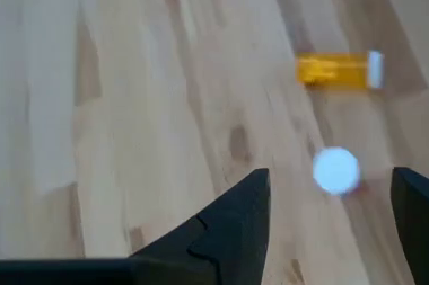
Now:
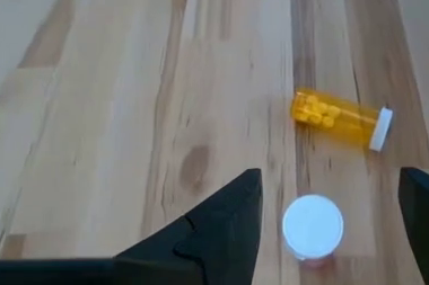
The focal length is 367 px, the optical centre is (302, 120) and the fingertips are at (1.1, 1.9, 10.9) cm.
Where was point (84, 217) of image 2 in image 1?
[173, 205]
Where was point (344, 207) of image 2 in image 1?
[360, 146]
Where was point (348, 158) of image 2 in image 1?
[355, 100]
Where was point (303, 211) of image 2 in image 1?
[327, 162]
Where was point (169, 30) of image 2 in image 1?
[175, 33]
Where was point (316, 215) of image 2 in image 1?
[337, 164]
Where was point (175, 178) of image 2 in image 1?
[228, 156]
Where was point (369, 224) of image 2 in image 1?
[386, 154]
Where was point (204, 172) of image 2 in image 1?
[248, 146]
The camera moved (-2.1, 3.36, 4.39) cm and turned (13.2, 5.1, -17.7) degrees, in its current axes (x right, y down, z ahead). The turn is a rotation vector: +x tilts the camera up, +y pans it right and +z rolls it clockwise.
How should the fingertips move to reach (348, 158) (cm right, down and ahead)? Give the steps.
Same point in image 1: (355, 100)
Lens distortion: small
Corrected for the turn = (355, 100) rotated by (-13.2, -5.1, 17.7) degrees = (314, 196)
Shift in y = 196 - 158 = 38 px
Pixels from centre = 196 - 120 = 76 px
Depth = (focal length * move down - pixels from centre * move ahead) / shift = (367 * 3.36 - 76 * 4.39) / 38 = (1233.12 - 333.64) / 38 = 899.48 / 38 = 23.7 cm
Right of the camera = (x - centre x) * depth / focal length = (348 - 302) * 23.7 / 367 = 3.0 cm
Down from the camera = (y - centre y) * depth / focal length = (158 - 120) * 23.7 / 367 = 2.5 cm
Offset = (right, down, depth) - fingertips = (3.0, 2.5, 23.7) - (1.1, 1.9, 10.9) = (1.9, 0.6, 12.8) cm
Between the fingers? no
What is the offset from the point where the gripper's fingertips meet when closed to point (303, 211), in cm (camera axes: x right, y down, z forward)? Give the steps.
Same point in image 1: (327, 162)
Lens distortion: small
Corrected for the turn = (327, 162) rotated by (-13.2, -5.1, 17.7) degrees = (267, 251)
Shift in y = 251 - 211 = 40 px
Pixels from centre = 251 - 120 = 131 px
Depth = (focal length * move down - pixels from centre * move ahead) / shift = (367 * 3.36 - 131 * 4.39) / 40 = (1233.12 - 575.09) / 40 = 658.03 / 40 = 16.5 cm
Right of the camera = (x - centre x) * depth / focal length = (303 - 302) * 16.5 / 367 = 0.0 cm
Down from the camera = (y - centre y) * depth / focal length = (211 - 120) * 16.5 / 367 = 4.1 cm
Offset = (right, down, depth) - fingertips = (0.0, 4.1, 16.5) - (1.1, 1.9, 10.9) = (-1.1, 2.2, 5.6) cm
Between the fingers? no
